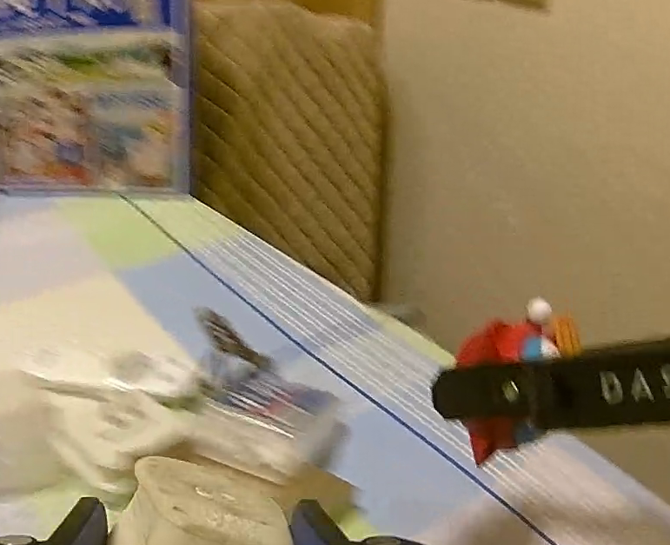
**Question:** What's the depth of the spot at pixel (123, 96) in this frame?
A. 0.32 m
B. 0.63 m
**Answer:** B

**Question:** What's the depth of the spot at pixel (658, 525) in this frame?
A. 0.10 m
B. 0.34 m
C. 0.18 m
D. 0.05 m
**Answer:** B

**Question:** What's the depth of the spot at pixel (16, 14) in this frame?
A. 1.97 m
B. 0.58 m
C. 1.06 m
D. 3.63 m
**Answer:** B

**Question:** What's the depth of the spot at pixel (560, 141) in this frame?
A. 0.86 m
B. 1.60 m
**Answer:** A

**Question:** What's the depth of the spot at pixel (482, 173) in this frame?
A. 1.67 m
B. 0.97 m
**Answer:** B

